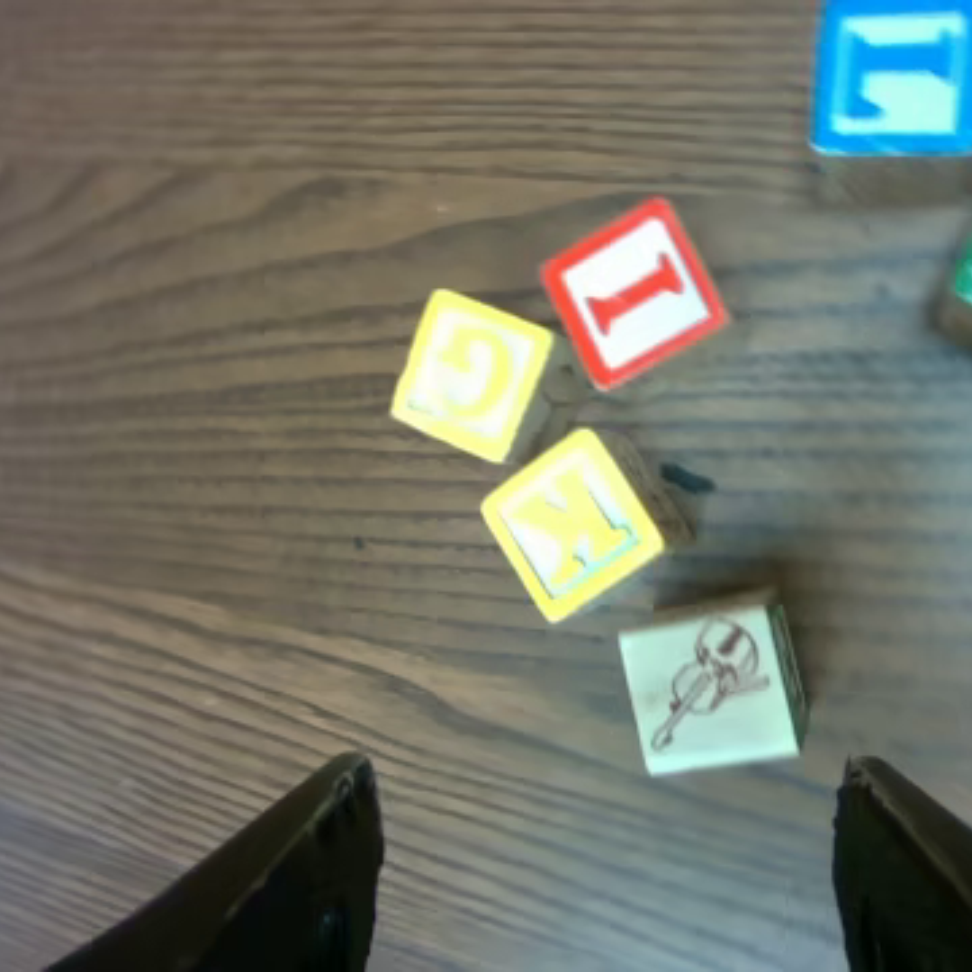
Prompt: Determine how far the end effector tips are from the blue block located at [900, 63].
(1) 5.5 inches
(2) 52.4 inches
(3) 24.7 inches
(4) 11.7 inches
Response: 1

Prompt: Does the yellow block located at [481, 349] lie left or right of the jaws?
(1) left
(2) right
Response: 1

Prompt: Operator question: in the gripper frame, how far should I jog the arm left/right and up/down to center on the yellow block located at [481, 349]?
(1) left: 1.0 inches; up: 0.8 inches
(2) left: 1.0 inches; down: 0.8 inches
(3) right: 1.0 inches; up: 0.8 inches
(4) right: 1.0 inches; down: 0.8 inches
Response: 1

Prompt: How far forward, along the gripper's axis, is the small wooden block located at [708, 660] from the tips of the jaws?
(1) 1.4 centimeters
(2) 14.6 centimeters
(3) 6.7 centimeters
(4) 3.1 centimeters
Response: 3

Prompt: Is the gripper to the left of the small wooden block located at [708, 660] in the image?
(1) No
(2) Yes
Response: 2

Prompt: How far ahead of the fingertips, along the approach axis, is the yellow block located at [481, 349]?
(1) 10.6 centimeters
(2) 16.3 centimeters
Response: 1

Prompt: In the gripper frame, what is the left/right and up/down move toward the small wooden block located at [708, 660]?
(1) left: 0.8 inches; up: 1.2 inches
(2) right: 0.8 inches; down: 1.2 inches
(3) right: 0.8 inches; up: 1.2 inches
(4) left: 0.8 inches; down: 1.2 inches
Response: 2

